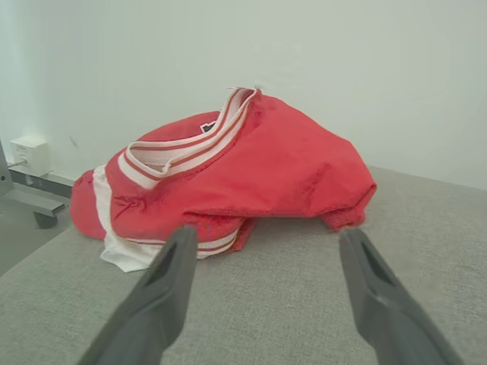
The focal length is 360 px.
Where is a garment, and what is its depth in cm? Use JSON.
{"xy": [240, 168], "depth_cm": 31.4}
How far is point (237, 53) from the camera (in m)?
0.71
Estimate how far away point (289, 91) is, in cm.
71.5
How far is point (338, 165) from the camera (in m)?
0.34
